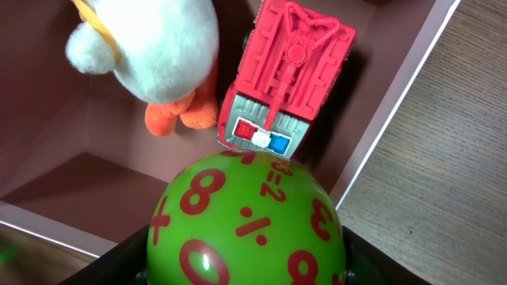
lateral delta fingertips to the red toy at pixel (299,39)
Report lengths in cm. Answer: Right by 2.1 cm
Teleop check — nudging the hand 11 cm forward, would it still be short of the red toy? True or false? Answer: False
According to the camera on the gripper, do we move up or down to point at the red toy? Answer: Up
